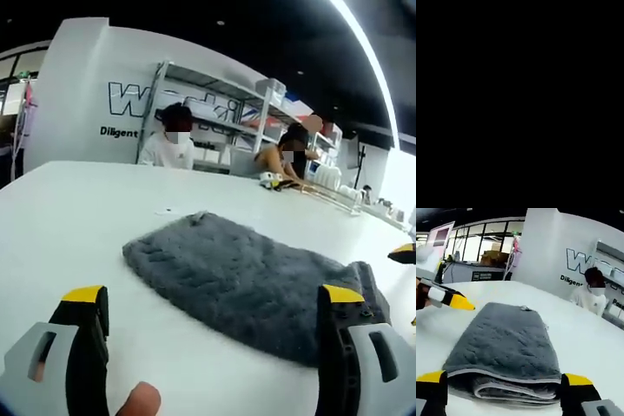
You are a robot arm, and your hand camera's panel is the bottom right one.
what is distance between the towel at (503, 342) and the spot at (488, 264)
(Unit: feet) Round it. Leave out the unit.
9
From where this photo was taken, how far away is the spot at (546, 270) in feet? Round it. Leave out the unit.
9
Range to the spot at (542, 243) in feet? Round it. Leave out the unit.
8
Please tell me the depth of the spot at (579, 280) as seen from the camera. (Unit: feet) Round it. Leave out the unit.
8
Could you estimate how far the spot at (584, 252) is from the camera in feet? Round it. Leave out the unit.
7
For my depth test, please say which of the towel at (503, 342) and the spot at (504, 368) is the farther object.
towel at (503, 342)
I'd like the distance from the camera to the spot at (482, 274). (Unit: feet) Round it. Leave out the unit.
8
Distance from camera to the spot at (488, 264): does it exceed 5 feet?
Yes
